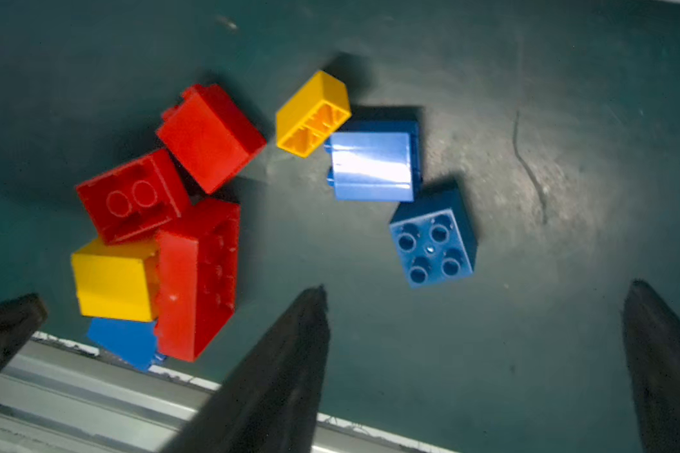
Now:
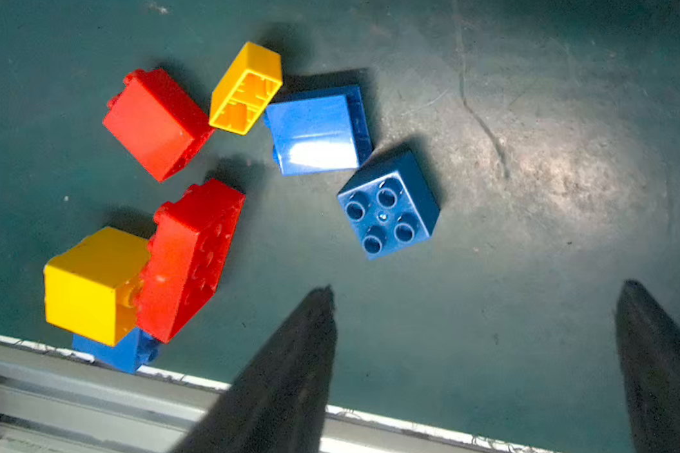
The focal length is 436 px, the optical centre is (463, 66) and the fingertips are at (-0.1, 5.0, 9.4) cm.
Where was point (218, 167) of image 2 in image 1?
[262, 182]
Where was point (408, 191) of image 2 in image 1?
[458, 229]
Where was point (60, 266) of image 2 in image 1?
[87, 255]
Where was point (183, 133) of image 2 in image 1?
[238, 148]
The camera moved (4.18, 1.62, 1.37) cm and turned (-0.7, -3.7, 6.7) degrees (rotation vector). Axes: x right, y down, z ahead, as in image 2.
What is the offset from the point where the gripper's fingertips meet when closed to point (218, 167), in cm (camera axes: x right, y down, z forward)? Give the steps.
Match in image 1: (262, 182)
Lens distortion: small
Corrected for the turn = (262, 182) rotated by (0.7, 3.7, -6.7) degrees = (310, 194)
Disparity in x = 310 - 218 = 92 px
Pixels from centre = 310 - 463 = -153 px
Depth = (focal length * move right - pixels from centre * move ahead) / disparity = (436 * 4.18 - (-153) * 1.37) / 92 = (1822.48 - (-209.61)) / 92 = 2032.09 / 92 = 22.1 cm
Right of the camera ≈ -12.5 cm
Down from the camera ≈ 4.8 cm
Offset = (right, down, depth) - fingertips = (-12.5, 4.8, 22.1) - (-0.1, 5.0, 9.4) = (-12.4, -0.2, 12.7) cm
Between the fingers? no
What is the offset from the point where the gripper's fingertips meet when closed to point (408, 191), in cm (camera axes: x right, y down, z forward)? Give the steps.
Match in image 1: (458, 229)
Lens distortion: small
Corrected for the turn = (458, 229) rotated by (0.7, 3.7, -6.7) degrees = (505, 221)
Disparity in x = 505 - 408 = 97 px
Pixels from centre = 505 - 463 = 42 px
Depth = (focal length * move right - pixels from centre * move ahead) / disparity = (436 * 4.18 - 42 * 1.37) / 97 = (1822.48 - 57.54) / 97 = 1764.94 / 97 = 18.2 cm
Right of the camera ≈ -2.3 cm
Down from the camera ≈ 4.9 cm
Offset = (right, down, depth) - fingertips = (-2.3, 4.9, 18.2) - (-0.1, 5.0, 9.4) = (-2.2, -0.1, 8.8) cm
Between the fingers? no
